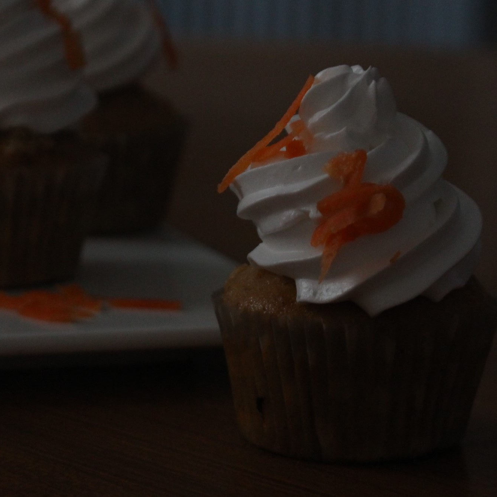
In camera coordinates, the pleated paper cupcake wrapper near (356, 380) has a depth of 36.2 cm.
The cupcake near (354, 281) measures 6.1 cm across.
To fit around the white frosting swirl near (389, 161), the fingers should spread 5.6 cm.
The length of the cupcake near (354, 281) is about 9.2 cm.
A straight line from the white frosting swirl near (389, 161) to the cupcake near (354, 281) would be 3.1 cm long.
